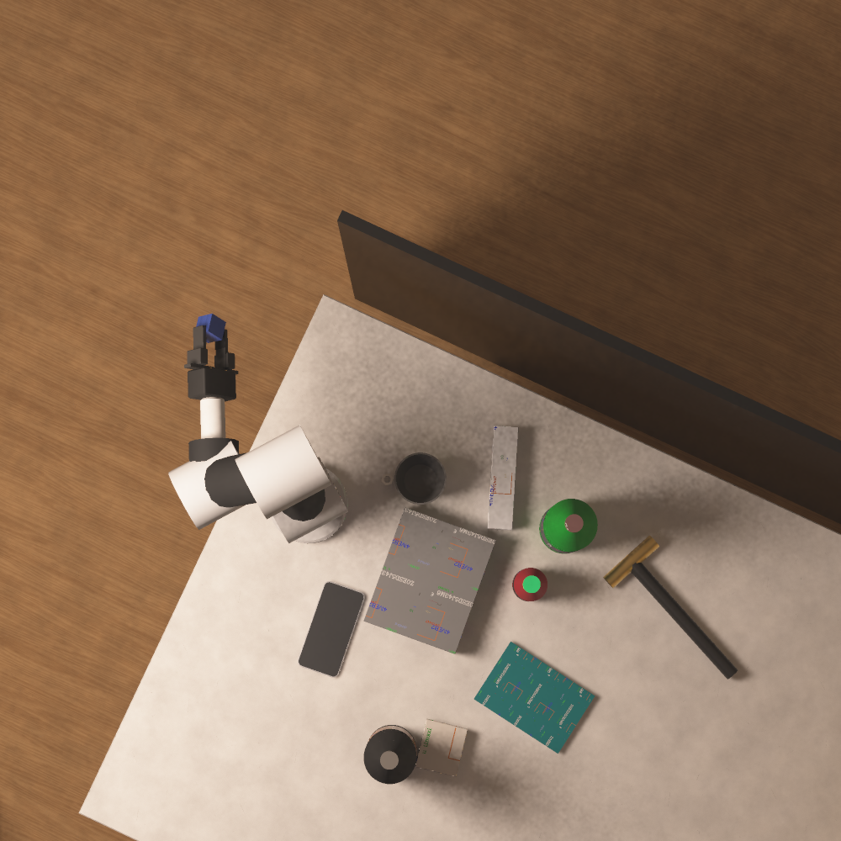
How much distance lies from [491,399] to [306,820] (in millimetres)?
808

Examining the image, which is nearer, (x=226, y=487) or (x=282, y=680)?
(x=226, y=487)

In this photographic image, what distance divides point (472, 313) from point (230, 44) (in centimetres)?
107.7

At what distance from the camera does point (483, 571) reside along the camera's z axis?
176.93 inches

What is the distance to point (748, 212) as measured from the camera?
545.8cm

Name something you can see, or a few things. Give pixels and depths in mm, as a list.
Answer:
- box (441, 748): 4499 mm
- block (212, 327): 4208 mm

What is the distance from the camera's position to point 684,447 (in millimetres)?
5341

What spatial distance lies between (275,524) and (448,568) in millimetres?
315

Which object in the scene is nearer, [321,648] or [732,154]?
[321,648]

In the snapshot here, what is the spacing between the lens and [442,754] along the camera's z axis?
4.498 metres

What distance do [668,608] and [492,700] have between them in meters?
0.348

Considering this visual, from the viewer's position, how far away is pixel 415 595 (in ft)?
14.735

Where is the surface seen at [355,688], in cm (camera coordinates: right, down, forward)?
(-11.5, 47.1, 453.5)

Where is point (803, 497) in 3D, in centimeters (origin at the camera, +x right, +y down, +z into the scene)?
(77.8, 15.6, 523.2)

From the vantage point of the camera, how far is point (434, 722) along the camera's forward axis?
14.772 ft

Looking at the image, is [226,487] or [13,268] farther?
[13,268]

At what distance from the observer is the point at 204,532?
17.752ft

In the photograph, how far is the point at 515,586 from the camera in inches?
175.26
